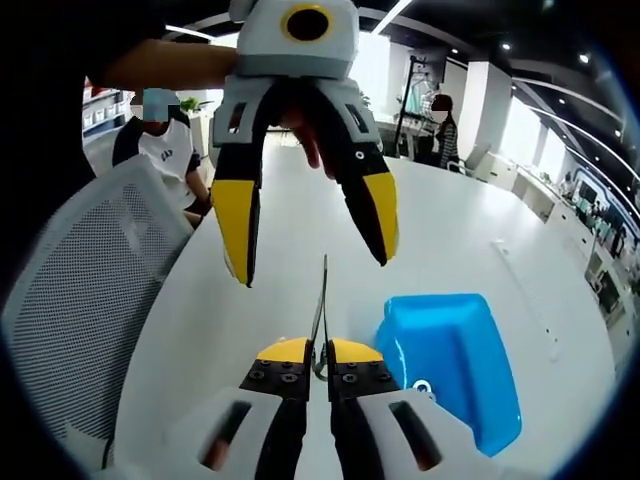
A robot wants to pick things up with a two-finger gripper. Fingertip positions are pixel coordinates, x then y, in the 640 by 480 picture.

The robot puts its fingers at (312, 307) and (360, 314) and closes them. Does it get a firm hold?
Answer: No

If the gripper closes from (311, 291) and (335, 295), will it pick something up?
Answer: Yes

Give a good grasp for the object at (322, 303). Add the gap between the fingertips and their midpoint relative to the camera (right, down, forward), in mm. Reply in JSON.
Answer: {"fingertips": [[311, 291], [334, 294]], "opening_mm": 26, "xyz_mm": [2, 53, 230]}

